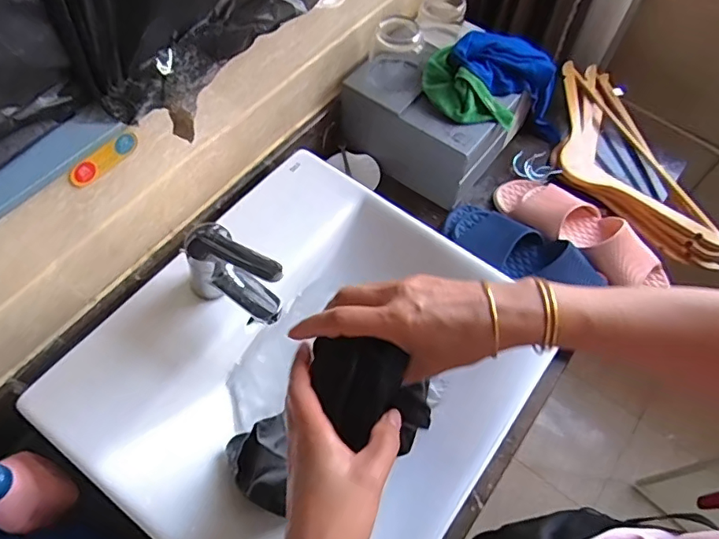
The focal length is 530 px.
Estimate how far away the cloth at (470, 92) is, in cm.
77.6
